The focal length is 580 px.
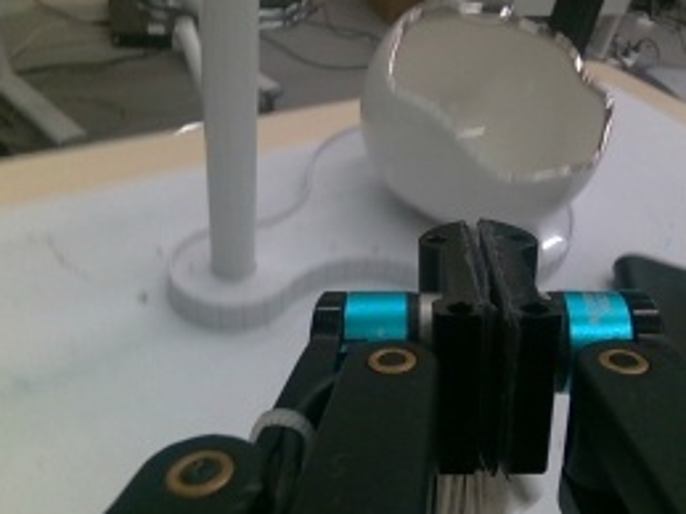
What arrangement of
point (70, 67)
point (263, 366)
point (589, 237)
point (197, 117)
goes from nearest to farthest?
1. point (263, 366)
2. point (589, 237)
3. point (197, 117)
4. point (70, 67)

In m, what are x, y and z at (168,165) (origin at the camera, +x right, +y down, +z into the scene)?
(-0.106, -0.056, 0.374)

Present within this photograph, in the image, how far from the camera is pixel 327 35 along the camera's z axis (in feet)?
7.717

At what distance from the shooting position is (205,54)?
216 millimetres

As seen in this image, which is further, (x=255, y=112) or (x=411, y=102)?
(x=411, y=102)

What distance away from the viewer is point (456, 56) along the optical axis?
33.6 cm

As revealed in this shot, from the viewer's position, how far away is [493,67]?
34.3 cm

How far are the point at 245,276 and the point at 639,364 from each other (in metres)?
0.223

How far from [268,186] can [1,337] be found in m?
0.150

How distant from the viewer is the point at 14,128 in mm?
1551

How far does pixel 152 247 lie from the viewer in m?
0.305

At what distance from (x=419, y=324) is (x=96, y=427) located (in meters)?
0.180

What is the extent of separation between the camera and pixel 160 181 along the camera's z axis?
1.146ft

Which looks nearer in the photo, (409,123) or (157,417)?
(157,417)

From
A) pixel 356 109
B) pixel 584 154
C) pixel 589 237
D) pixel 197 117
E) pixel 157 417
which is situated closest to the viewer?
pixel 157 417

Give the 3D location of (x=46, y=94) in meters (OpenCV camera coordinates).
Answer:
(-0.813, -0.452, 1.724)

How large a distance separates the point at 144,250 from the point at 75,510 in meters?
0.134

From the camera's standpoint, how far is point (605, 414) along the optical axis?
0.061m

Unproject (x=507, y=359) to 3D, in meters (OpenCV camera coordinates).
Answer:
(0.024, 0.015, 0.083)

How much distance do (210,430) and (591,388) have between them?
18.8cm

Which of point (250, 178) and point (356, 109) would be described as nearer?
point (250, 178)

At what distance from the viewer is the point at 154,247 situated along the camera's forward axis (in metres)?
0.306

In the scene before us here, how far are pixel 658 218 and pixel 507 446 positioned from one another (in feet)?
1.209
